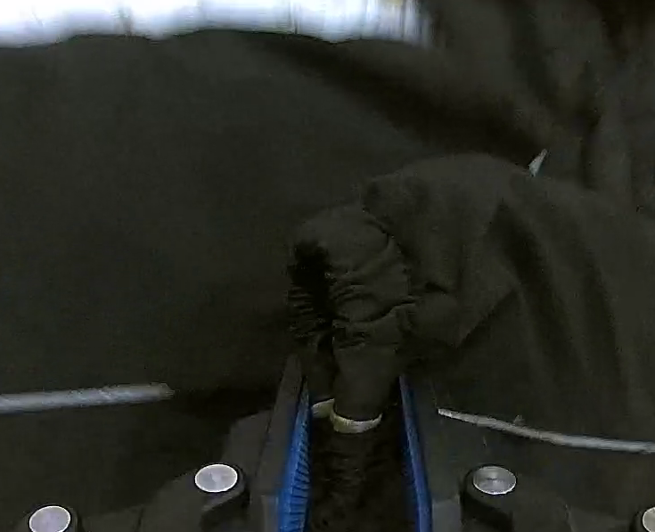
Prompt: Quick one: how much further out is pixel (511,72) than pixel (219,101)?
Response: roughly 4.5cm

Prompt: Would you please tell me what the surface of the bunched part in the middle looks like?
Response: Wrinkled and creased

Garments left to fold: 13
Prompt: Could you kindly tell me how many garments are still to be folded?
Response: 13 garments

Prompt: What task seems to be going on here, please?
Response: The gripper seems to be grasping or handling a piece of dark fabric.

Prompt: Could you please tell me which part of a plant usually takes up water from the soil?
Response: The roots

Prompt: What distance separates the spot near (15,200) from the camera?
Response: roughly 14.0cm

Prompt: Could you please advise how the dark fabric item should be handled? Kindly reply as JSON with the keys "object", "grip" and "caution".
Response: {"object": "dark fabric item", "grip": "pinch a gathered fold gently but firmly", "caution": "move slowly so the cloth does not snag or slip"}

